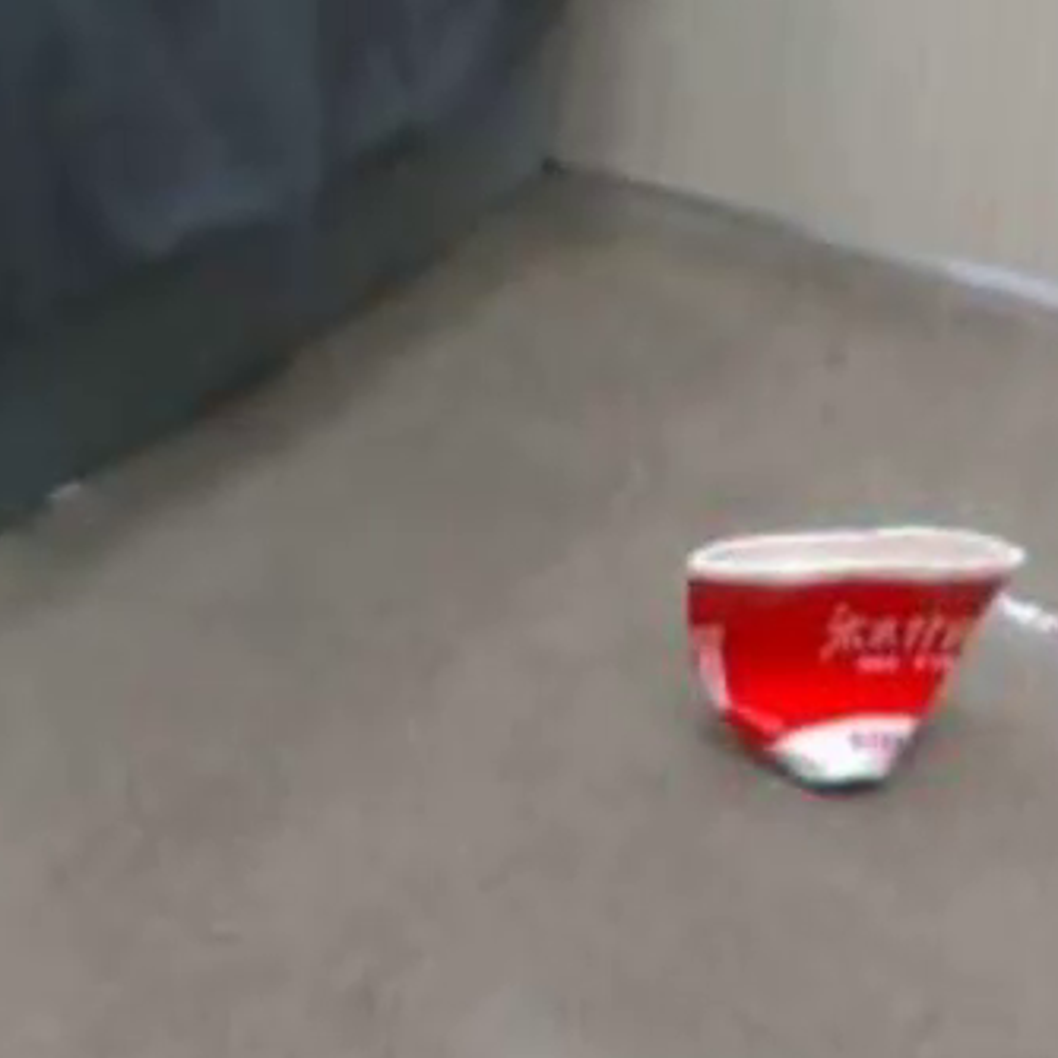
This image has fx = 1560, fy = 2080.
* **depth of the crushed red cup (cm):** 72.0
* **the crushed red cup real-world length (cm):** 13.1
